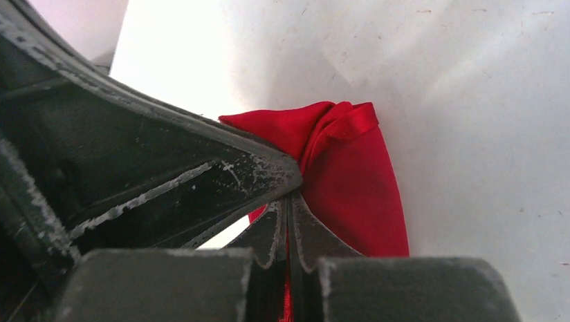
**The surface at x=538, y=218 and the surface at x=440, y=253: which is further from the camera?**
surface at x=440, y=253

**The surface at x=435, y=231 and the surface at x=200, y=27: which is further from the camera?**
surface at x=200, y=27

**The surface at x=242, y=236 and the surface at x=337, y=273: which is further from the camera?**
surface at x=242, y=236

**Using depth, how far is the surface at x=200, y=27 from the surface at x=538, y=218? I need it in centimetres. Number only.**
20.8

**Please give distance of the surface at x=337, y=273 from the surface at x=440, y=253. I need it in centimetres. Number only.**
9.6

